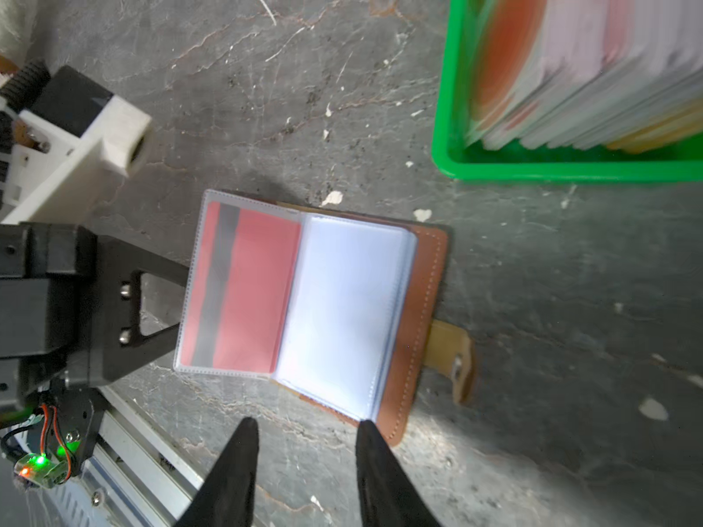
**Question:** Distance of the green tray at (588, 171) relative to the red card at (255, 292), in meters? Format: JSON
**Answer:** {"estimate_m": 0.142}

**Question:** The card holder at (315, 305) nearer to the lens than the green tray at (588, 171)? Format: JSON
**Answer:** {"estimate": false}

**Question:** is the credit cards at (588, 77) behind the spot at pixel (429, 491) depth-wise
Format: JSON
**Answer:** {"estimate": false}

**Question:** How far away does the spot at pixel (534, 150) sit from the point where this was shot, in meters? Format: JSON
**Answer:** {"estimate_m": 0.147}

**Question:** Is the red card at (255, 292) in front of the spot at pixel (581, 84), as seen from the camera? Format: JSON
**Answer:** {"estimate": false}

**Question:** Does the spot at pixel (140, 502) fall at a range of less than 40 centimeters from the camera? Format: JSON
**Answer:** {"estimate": true}

